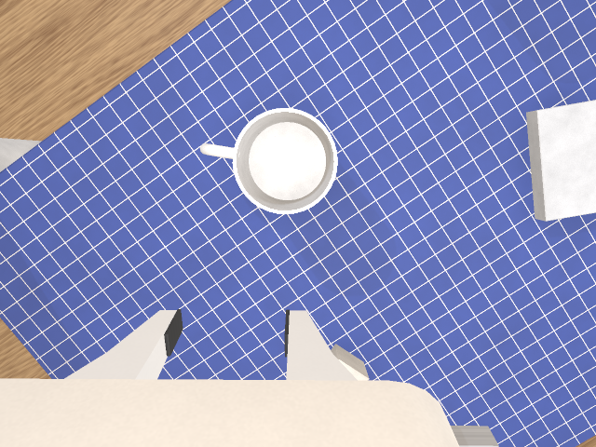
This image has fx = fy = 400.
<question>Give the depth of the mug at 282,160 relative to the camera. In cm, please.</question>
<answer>~43 cm</answer>
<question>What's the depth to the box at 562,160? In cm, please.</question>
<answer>~41 cm</answer>
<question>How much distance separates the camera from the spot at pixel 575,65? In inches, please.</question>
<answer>~16 in</answer>
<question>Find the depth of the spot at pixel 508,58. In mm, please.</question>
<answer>~417 mm</answer>
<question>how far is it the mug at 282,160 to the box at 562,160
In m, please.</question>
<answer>~0.29 m</answer>
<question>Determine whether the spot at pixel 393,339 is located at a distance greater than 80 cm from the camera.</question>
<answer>no</answer>
